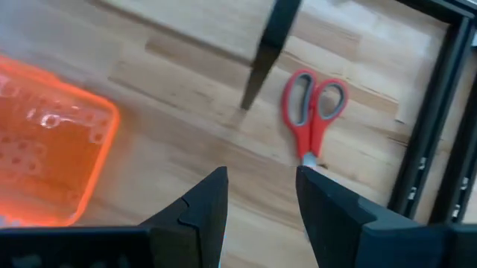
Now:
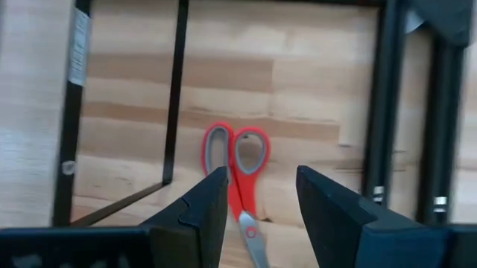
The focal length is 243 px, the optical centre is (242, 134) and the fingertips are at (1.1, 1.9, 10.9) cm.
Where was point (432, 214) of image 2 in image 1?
[457, 191]
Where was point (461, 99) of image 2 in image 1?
out of view
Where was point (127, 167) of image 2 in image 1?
[210, 85]
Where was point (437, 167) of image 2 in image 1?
[467, 155]
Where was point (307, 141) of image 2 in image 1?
[371, 109]
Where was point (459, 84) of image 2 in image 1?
out of view
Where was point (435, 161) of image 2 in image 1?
[467, 151]
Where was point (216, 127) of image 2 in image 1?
[304, 73]
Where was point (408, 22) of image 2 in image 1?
[474, 38]
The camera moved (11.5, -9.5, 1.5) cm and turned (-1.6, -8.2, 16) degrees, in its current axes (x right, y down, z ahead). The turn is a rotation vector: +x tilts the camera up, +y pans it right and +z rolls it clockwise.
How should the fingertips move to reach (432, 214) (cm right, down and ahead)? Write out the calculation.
In image 1: (457, 191)
Lens distortion: small
Without the rotation = (457, 191) rotated by (1.6, 8.2, -16) degrees = (536, 116)
Disparity in x = 536 − 432 = 104 px
Pixels from centre = 536 − 242 = 294 px
Depth = (focal length × move right − pixels from centre × move ahead) ÷ disparity = (243 × 11.5 − 294 × 1.5) ÷ 104 = (2794.5 − 441) ÷ 104 = 2353.5 ÷ 104 = 22.6 cm
Right of the camera ≈ 17.9 cm
Down from the camera ≈ 7.5 cm
Offset = (right, down, depth) − fingertips = (17.9, 7.5, 22.6) − (1.1, 1.9, 10.9) = (16.8, 5.6, 11.7) cm
Between the fingers? no
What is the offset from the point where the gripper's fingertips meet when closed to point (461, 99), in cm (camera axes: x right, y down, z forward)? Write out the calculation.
In image 1: out of view, so can't triangulate
Depth ≈ 24.0 cm
Right of the camera ≈ 21.9 cm
Down from the camera ≈ -3.5 cm
Offset = (right, down, depth) − fingertips = (21.9, -3.5, 24.0) − (1.1, 1.9, 10.9) = (20.8, -5.4, 13.1) cm
Between the fingers? no
